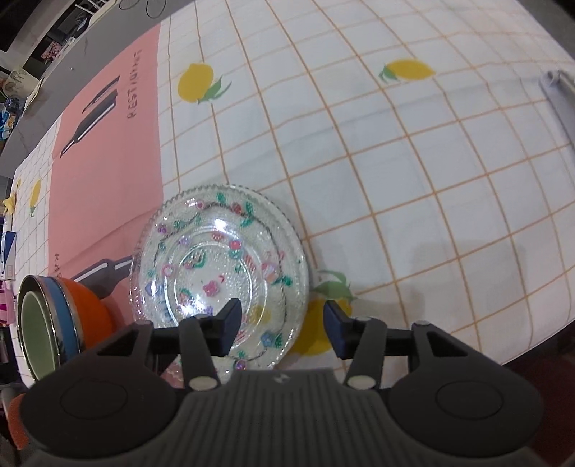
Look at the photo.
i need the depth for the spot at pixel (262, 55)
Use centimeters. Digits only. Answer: 22.5
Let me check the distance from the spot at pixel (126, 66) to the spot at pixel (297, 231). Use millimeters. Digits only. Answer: 400
